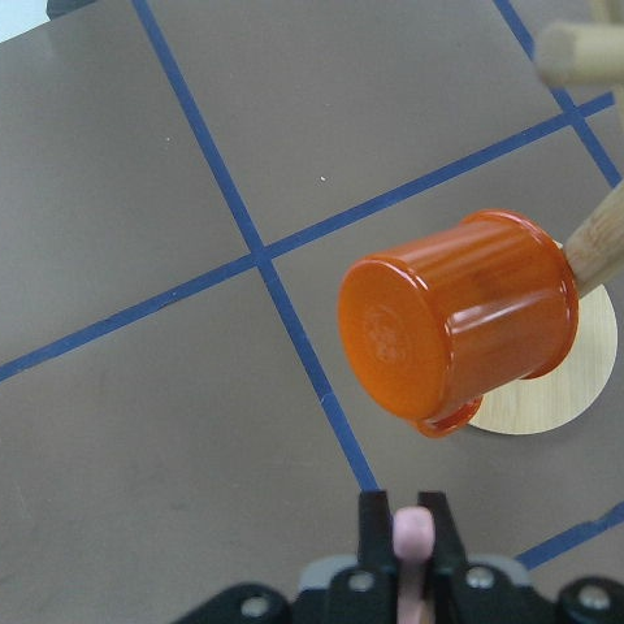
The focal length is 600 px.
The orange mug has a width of 6.3 centimeters.
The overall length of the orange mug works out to 9.4 centimeters.
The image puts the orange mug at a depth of 20.8 centimeters.
